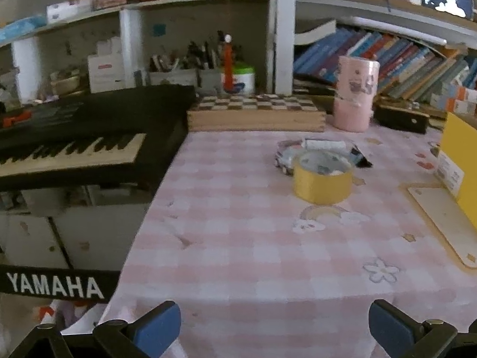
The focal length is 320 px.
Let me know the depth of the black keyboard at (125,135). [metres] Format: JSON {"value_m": 0.569}
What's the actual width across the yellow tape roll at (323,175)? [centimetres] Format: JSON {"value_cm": 7.8}
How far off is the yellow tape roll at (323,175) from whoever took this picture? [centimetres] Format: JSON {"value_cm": 39.4}
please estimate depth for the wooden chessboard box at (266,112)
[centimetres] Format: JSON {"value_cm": 61.8}
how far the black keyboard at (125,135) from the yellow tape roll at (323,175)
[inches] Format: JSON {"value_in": 16.3}
